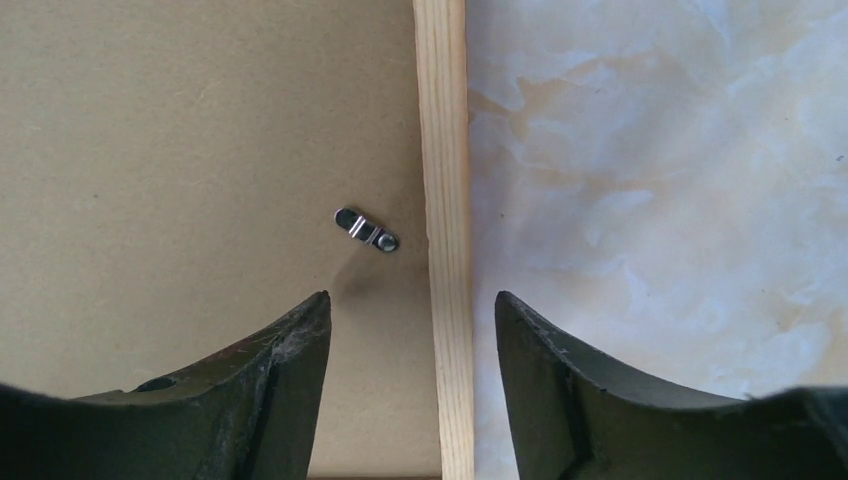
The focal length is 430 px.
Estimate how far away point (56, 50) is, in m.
0.138
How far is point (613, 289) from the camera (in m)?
0.162
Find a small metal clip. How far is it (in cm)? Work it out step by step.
Pixel: (351, 220)
Edges: (335, 213), (396, 249)
Size in the image = sqrt((396 - 335)**2 + (249 - 213)**2) = 71 px
Real size ~ 2.5 cm
Depth = focal length * real size / size in the image = 430 * 2.5 / 71 = 15.1 cm
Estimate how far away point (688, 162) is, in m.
0.144
